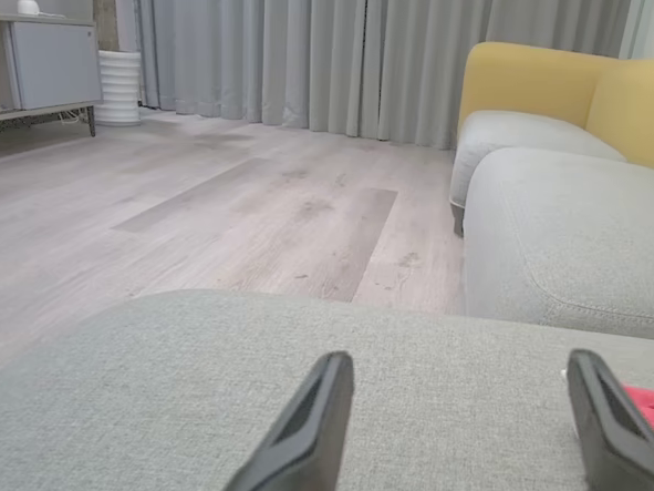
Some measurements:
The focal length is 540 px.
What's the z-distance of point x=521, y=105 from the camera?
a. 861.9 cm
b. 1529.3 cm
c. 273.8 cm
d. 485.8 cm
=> c
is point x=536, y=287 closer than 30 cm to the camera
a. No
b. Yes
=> a
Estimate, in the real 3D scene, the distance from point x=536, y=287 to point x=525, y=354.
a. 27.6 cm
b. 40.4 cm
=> a
